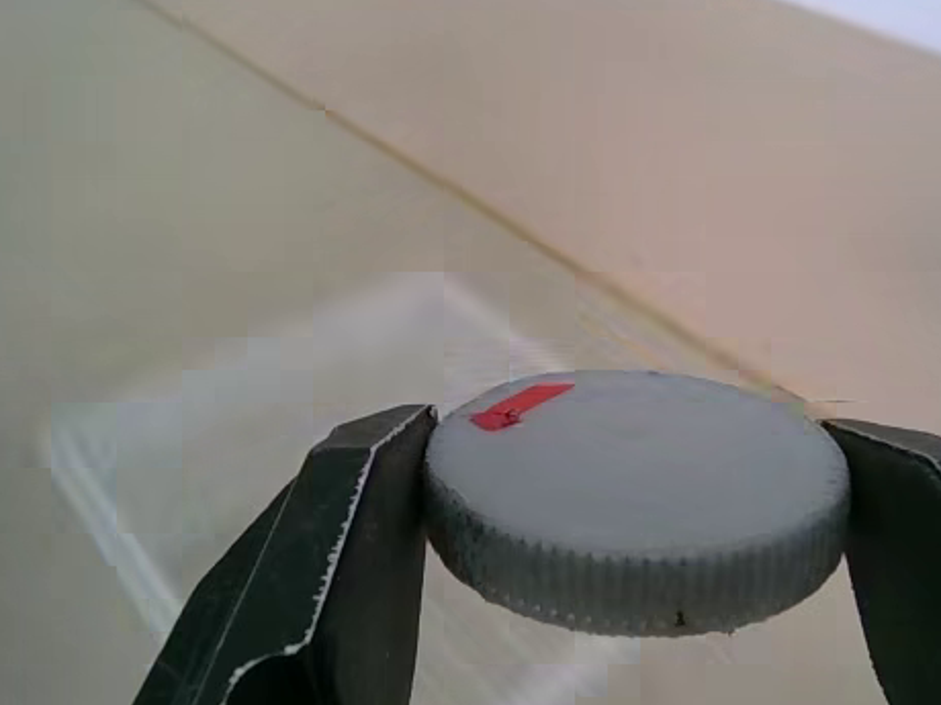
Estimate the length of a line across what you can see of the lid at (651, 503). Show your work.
Actual size ≈ 4.4 cm
Opposite edges: (426, 503), (847, 503)
Size in the image = 847 − 426 = 421 px
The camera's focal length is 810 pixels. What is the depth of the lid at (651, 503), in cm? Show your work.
Depth = focal length × actual size / size in the image = 810 × 4.4 / 421 = 8.5 cm
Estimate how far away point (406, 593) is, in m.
0.083
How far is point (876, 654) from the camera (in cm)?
8.4
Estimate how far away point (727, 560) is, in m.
0.075
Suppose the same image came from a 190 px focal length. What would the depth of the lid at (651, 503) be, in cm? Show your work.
Depth = focal length × actual size / size in the image = 190 × 4.4 / 421 = 2.0 cm
